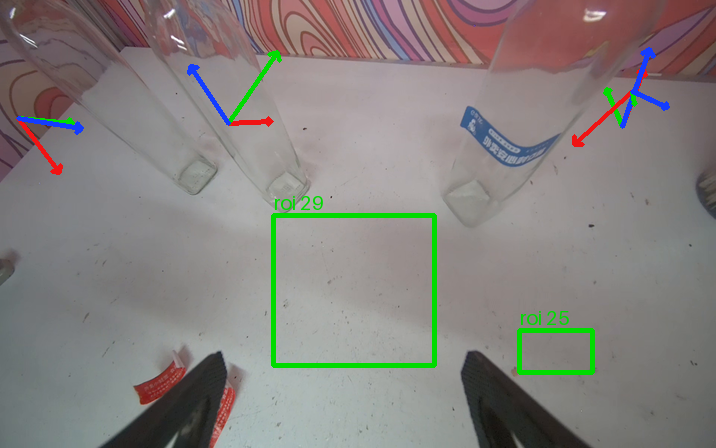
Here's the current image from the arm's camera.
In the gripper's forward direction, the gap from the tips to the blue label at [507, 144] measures 12 centimetres.
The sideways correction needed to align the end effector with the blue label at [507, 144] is 12 centimetres to the right.
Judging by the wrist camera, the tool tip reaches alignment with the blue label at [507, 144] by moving up.
